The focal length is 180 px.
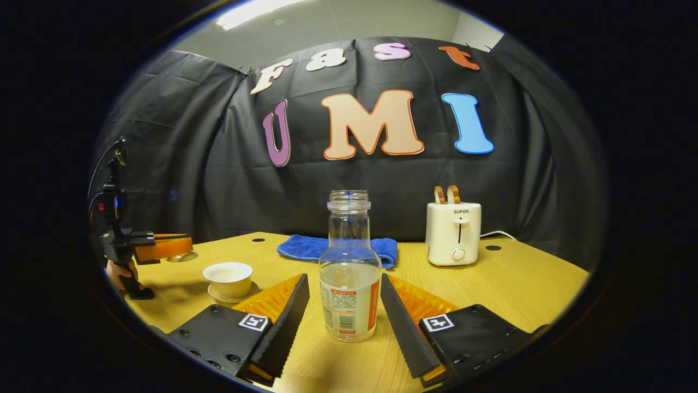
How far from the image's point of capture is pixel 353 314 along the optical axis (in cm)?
12.9

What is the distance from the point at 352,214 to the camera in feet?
0.47

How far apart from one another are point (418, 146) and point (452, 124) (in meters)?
0.18

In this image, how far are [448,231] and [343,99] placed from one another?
0.66m

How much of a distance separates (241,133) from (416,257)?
1.03 metres

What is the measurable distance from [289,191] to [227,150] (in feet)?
1.66

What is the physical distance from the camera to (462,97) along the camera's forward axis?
473 millimetres

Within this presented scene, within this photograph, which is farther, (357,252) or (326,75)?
(326,75)

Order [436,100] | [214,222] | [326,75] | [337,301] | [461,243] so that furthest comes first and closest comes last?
[214,222]
[326,75]
[436,100]
[461,243]
[337,301]

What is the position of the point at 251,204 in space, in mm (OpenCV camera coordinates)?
(-493, 23, 771)

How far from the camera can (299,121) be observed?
0.67 m

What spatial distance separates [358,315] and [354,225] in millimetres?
100

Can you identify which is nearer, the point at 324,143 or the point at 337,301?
the point at 337,301

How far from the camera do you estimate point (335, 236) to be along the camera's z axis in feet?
0.48

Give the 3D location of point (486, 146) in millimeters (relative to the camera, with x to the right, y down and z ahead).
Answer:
(505, -228, 467)

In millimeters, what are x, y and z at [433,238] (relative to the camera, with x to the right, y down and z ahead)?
(199, 101, 372)

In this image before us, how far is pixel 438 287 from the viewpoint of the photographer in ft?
0.85

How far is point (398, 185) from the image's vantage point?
584 mm

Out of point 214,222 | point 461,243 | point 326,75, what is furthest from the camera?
point 214,222

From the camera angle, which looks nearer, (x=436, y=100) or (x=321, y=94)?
(x=436, y=100)

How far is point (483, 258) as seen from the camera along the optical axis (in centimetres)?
34.5

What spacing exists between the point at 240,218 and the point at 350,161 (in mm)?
677

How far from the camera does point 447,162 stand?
1.721ft
